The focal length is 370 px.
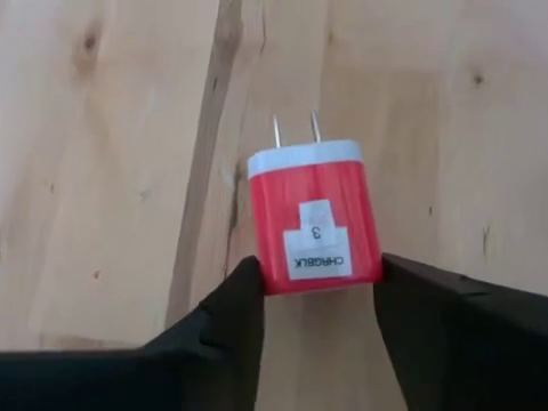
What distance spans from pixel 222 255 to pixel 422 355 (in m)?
0.073

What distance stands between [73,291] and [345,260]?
0.300 feet

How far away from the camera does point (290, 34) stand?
0.485 ft

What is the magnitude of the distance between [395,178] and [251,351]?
0.081 m

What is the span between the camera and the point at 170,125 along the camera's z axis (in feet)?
0.454

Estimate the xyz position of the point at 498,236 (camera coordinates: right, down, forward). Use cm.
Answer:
(7.5, 1.0, 12.3)

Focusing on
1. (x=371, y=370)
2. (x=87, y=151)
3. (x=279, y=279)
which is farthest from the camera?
(x=87, y=151)

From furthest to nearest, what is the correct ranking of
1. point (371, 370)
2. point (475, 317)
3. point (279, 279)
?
point (371, 370)
point (279, 279)
point (475, 317)

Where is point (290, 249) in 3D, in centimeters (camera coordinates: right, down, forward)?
(0.4, 1.1, 9.2)

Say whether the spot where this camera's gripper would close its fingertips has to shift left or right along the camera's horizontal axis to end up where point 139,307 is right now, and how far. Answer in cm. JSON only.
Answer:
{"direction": "left", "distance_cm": 5.4}

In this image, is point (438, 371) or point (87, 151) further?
point (87, 151)

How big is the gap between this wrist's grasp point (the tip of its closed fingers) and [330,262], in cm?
1.9

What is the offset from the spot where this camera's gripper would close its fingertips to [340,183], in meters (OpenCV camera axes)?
(0.007, -0.025, -0.014)

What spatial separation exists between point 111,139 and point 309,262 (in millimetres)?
92

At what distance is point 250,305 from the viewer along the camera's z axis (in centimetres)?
7.5

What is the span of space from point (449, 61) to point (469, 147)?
0.036 m

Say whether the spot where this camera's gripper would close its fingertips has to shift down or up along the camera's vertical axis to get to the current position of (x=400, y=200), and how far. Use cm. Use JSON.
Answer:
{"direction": "up", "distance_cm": 2.1}

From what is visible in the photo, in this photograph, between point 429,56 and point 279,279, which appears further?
point 429,56

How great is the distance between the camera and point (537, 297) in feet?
0.208

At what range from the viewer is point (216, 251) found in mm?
125

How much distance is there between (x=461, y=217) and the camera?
12.5 cm

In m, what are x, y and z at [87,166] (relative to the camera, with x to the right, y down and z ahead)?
(-0.068, -0.014, 0.135)

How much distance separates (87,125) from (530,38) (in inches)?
6.84

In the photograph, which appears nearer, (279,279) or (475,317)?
(475,317)

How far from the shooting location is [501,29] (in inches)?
5.70

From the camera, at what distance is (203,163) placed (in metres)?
0.134

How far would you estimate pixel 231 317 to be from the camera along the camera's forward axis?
0.220 feet
